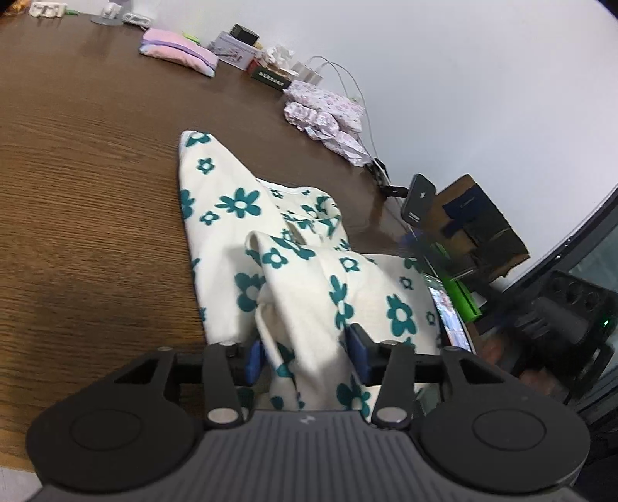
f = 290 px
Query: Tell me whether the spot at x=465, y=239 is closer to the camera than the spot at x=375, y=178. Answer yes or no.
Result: No.
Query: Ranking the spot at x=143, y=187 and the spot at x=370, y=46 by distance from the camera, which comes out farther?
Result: The spot at x=370, y=46.
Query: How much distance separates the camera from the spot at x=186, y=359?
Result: About 3.6 inches.
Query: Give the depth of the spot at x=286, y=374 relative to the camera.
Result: About 5.2 inches.
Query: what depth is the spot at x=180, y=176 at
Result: About 8.2 inches.
